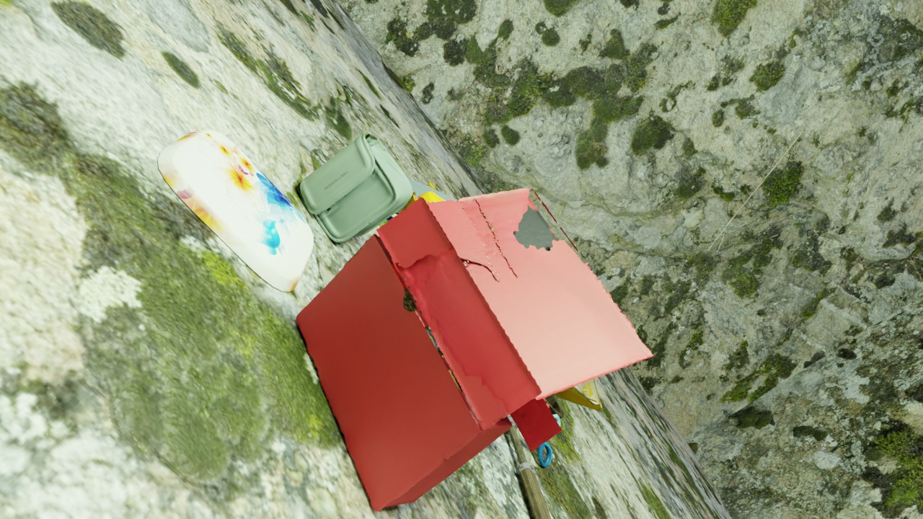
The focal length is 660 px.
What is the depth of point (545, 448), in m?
0.988
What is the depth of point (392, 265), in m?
0.952
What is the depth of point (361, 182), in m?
0.840
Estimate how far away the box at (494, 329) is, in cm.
58.0
